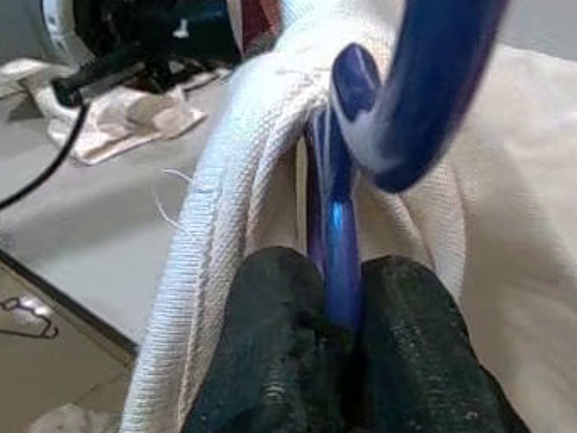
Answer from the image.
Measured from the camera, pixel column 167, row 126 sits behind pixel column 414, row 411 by 54.3 cm.
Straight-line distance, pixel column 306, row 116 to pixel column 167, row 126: 51.5 cm.
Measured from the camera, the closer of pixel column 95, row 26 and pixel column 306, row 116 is pixel column 306, row 116.
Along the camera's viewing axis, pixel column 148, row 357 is 10.8 cm out.
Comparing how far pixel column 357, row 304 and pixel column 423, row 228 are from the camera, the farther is pixel column 423, row 228.
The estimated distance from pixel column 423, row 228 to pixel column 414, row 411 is 6.4 cm.
